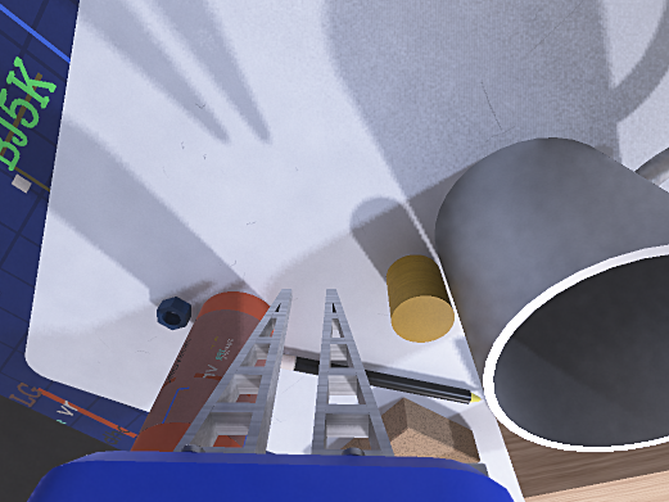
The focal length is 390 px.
Estimate how far the mug at <613, 325> lies from the nut at <171, 317> in the physical scene.
My estimate is 222 millimetres.
What distance is the mug at <613, 325> from the camera at?
170 millimetres or so.
How far from the camera would you say the block at <613, 478> is?
Somewhere near 196 millimetres.
which one is more distant the pen at <388, 381> or the cylinder at <419, 299>
Looks like the pen.
